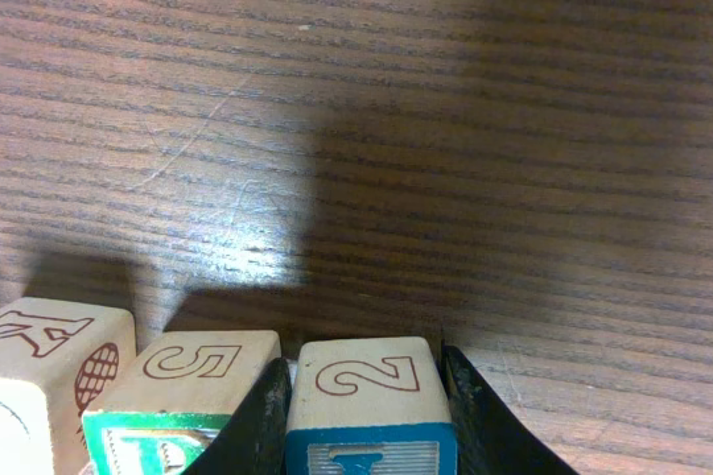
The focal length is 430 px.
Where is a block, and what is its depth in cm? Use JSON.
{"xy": [367, 417], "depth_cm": 7.5}
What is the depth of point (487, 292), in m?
0.10
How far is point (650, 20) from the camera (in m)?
0.08
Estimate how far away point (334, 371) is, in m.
0.09
